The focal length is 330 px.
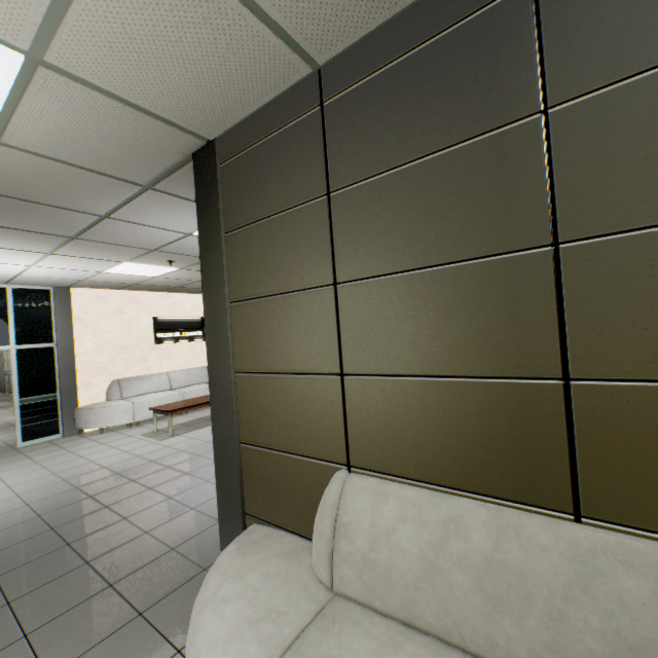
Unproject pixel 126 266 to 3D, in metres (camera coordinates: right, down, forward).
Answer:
(-3.63, -1.12, 5.91)

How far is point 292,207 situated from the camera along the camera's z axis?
198 centimetres

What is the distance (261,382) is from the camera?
2.20 m

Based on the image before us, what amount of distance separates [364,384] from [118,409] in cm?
752

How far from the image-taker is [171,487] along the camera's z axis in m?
4.24

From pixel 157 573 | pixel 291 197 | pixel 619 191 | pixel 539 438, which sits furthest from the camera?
pixel 157 573

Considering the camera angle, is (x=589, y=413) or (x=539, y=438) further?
(x=539, y=438)

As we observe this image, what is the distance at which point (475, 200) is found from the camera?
4.51ft

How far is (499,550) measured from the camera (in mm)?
1215

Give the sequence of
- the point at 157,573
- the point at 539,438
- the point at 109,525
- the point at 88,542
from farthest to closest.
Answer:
1. the point at 109,525
2. the point at 88,542
3. the point at 157,573
4. the point at 539,438

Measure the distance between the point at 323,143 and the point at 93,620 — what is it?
344 cm

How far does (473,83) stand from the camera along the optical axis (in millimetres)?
1363

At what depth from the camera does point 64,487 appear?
14.7ft

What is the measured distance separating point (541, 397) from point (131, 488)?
16.1 ft

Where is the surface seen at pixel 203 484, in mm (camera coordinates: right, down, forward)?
(-1631, 2018, 4262)

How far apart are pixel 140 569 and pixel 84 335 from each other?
6591mm

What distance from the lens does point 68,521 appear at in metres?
3.59

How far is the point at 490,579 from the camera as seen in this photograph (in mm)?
1194

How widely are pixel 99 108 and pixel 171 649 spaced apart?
3.30 metres

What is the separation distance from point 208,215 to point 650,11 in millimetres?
2372

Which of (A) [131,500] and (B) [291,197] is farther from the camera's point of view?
(A) [131,500]

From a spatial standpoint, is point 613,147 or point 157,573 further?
point 157,573

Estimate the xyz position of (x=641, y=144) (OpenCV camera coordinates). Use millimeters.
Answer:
(1018, -602, 1073)
